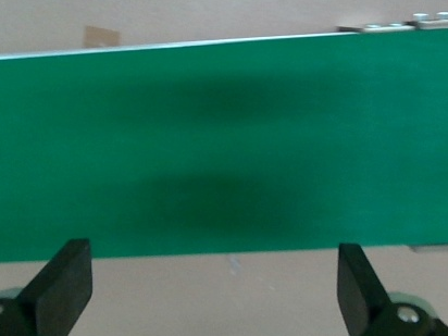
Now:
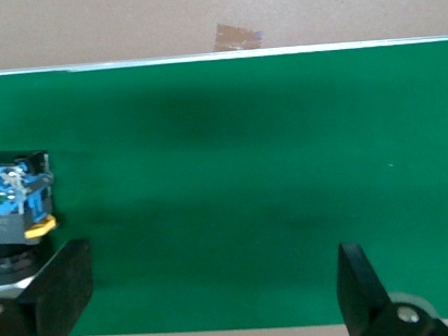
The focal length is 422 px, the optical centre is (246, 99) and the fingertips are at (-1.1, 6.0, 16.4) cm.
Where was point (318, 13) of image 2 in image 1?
[164, 18]
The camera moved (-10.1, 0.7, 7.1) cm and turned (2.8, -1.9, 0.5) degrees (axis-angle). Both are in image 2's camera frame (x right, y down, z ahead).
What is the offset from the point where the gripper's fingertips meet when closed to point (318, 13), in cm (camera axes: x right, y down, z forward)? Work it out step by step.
Same point in image 1: (164, 18)
Lens distortion: small
Corrected for the turn = (164, 18) rotated by (-2.8, 1.9, -0.5) degrees = (178, 40)
Disparity in x = 178 - 318 = -140 px
Pixels from centre = 178 - 246 = -68 px
Depth = (focal length * move right - pixels from centre * move ahead) / disparity = (422 * (-10.1) - (-68) * 7.1) / (-140) = (-4262.2 - (-482.8)) / (-140) = -3779.4 / (-140) = 27.0 cm
Right of the camera = (x - centre x) * depth / focal length = (318 - 246) * 27.0 / 422 = 4.6 cm
Down from the camera = (y - centre y) * depth / focal length = (13 - 99) * 27.0 / 422 = -5.5 cm
Offset = (right, down, depth) - fingertips = (4.6, -5.5, 27.0) - (-1.1, 6.0, 16.4) = (5.7, -11.5, 10.6) cm
Would closing now pinch that exact spot? no
